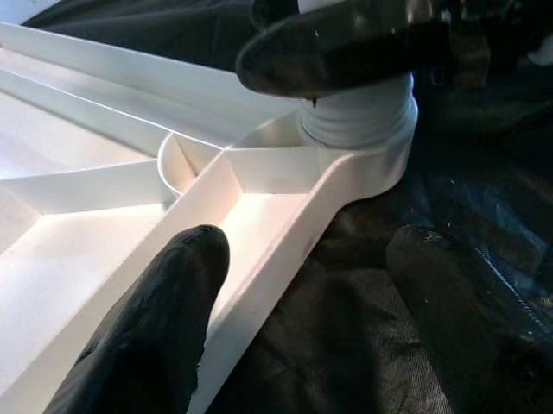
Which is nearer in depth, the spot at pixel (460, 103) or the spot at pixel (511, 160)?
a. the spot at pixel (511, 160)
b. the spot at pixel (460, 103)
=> a. the spot at pixel (511, 160)
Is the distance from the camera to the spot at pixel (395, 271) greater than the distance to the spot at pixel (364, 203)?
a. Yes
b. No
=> b. No
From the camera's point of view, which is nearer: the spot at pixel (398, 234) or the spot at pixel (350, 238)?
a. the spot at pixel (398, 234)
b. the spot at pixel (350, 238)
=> a. the spot at pixel (398, 234)
